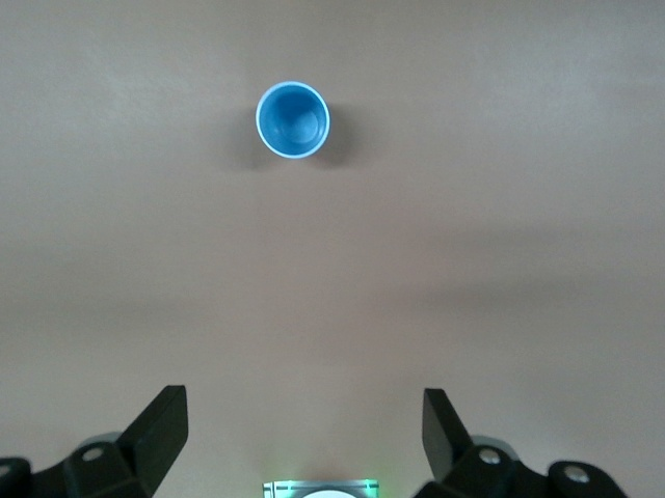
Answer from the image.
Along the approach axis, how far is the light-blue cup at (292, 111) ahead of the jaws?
14.9 inches or so.
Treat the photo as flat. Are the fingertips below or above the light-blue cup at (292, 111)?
The fingertips appear below the light-blue cup at (292, 111) in the photo.
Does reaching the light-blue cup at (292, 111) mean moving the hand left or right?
Hmm, left.
